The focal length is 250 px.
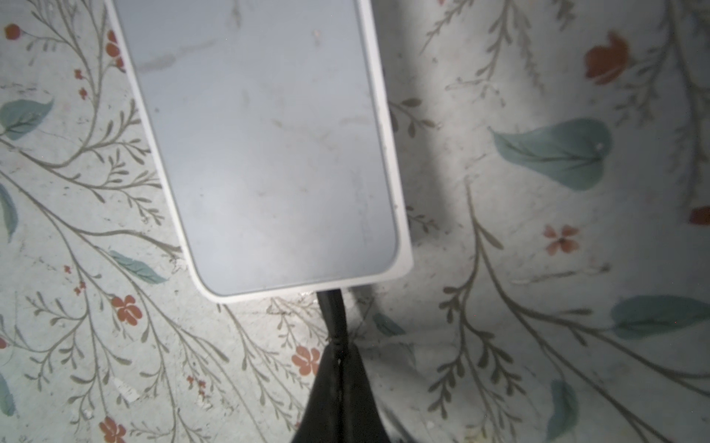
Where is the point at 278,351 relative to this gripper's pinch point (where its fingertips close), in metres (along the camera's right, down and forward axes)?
(-0.026, 0.004, 0.012)

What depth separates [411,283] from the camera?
0.09 meters

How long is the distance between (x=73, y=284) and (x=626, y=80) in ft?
0.74

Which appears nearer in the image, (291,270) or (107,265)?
(291,270)

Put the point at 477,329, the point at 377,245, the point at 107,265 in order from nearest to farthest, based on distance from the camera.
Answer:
the point at 377,245 → the point at 477,329 → the point at 107,265

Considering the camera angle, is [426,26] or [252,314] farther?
[252,314]

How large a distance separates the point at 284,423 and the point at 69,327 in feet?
0.38

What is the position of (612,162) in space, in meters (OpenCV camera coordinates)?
(0.081, -0.015, 0.075)

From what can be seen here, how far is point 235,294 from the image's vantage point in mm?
81

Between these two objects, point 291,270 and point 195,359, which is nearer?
point 291,270

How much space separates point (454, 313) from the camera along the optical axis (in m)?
0.09

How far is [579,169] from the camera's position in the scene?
0.08 meters

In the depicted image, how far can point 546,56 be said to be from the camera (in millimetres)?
72

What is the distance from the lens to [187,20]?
6.9cm

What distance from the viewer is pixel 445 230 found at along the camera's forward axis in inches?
3.39

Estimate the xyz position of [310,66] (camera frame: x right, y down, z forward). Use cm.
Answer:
(-0.8, -3.7, 6.6)

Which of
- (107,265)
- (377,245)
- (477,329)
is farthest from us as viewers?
(107,265)

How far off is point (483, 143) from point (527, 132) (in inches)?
0.50

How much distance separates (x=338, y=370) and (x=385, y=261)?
0.04 meters

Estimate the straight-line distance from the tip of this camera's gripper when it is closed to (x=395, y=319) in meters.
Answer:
0.03

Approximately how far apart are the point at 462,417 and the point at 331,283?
0.08 m

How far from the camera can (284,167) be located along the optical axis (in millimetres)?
72

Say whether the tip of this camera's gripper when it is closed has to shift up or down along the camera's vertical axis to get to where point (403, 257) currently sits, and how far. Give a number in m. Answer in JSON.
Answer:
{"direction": "up", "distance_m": 0.040}

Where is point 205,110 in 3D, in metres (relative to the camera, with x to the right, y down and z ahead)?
(-0.040, -0.029, 0.073)

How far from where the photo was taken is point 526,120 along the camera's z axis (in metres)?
0.08

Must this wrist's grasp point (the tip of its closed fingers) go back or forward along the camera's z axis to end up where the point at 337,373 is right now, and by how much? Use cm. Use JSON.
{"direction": "back", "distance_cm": 1.7}

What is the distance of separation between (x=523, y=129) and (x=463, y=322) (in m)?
0.06
